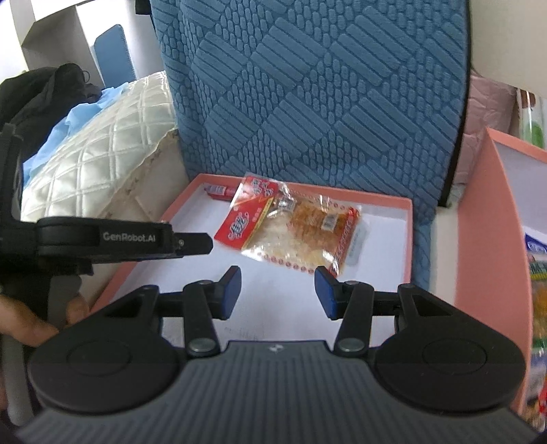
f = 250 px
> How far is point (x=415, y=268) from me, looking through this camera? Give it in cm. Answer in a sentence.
Point (x=415, y=268) sits 23.3cm from the camera.
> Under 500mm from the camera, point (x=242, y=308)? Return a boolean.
True
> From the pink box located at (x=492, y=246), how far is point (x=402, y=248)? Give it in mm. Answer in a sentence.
Taking depth into account, the pink box located at (x=492, y=246) and point (x=402, y=248) are 112mm apart.
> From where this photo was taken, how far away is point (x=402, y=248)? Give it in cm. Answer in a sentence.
Relative to the camera, point (x=402, y=248) sits at a depth of 25.1cm.
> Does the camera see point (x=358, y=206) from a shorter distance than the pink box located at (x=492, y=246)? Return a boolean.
False
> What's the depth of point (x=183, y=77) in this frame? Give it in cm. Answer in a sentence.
Measured from the camera, point (x=183, y=77) is 27.1cm away.
